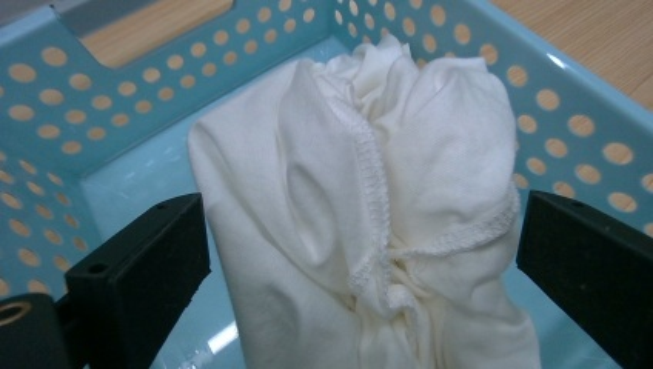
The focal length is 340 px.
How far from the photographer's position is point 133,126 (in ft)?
0.663

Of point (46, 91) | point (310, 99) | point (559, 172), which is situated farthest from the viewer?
point (46, 91)

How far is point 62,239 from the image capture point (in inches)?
6.17

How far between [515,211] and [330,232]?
0.172 ft

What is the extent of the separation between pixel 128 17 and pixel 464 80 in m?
0.165

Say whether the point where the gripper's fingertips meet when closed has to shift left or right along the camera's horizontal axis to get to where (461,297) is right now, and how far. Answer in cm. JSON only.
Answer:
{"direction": "right", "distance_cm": 2.8}

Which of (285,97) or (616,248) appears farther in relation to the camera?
(285,97)

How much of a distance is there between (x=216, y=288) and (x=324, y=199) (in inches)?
4.39

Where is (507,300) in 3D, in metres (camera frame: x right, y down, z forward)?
(0.055, 0.035, 0.102)

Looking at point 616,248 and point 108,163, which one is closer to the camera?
point 616,248

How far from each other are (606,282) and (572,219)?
0.014 m

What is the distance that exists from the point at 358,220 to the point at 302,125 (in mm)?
31

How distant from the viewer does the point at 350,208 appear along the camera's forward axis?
0.093 m

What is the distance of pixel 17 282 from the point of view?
0.120m

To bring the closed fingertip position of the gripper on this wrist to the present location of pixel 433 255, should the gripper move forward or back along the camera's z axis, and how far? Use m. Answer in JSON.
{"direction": "back", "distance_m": 0.019}

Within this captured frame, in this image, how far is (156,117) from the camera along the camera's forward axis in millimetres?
207

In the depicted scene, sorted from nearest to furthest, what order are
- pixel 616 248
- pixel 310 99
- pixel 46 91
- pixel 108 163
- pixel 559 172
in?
pixel 616 248
pixel 310 99
pixel 559 172
pixel 46 91
pixel 108 163

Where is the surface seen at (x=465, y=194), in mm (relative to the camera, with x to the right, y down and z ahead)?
(39, 3, 94)

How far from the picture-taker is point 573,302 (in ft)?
0.247

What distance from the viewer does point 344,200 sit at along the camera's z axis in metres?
0.092

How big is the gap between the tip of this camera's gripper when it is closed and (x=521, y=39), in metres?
0.089

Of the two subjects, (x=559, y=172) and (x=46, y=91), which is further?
(x=46, y=91)

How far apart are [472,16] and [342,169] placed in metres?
0.096

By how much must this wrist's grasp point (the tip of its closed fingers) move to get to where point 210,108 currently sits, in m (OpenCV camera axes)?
(-0.087, -0.058, 0.107)

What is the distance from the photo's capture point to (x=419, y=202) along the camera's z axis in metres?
0.097

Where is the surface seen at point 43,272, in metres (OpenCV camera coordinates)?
(-0.114, 0.036, 0.134)

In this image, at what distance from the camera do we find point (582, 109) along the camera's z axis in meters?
0.119
